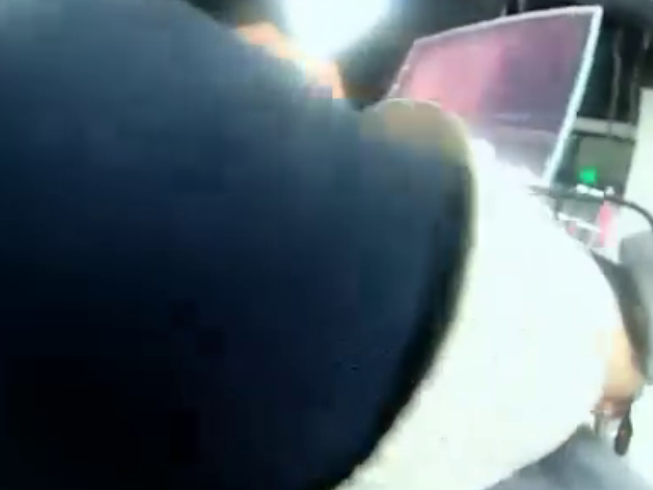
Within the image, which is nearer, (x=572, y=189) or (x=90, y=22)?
(x=90, y=22)

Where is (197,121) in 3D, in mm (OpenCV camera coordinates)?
(-23, -24, 61)

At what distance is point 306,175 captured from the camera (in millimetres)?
65

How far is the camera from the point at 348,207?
66 mm

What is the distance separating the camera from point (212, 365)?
0.191 ft

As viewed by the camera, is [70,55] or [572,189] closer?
[70,55]

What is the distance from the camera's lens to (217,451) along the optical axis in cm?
5.9

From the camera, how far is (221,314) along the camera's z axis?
0.193ft

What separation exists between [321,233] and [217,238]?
18mm

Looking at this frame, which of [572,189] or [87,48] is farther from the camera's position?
[572,189]

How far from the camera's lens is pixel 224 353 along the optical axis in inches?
2.31

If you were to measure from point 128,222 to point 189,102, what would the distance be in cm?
2.6

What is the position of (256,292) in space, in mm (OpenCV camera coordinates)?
(-12, 8, 60)

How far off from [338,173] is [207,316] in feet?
0.116

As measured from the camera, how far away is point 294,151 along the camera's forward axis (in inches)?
2.58

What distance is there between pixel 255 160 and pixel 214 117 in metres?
0.012

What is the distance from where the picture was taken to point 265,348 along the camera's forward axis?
0.061 meters

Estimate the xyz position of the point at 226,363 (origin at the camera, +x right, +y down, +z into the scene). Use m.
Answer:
(-0.017, 0.021, 0.059)

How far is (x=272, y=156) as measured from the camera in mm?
64

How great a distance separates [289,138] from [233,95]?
14mm
